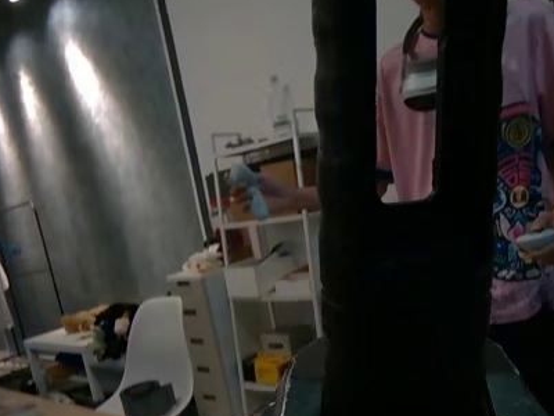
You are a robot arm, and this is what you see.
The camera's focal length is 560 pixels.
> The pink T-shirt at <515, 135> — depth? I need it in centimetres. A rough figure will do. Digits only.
105
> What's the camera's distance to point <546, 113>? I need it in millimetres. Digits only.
1058
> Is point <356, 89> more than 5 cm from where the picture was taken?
Yep.
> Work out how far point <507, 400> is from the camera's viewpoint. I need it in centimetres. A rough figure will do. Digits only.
7
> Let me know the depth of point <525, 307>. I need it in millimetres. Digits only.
1047
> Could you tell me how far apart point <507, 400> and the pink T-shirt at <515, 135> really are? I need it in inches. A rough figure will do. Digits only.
42
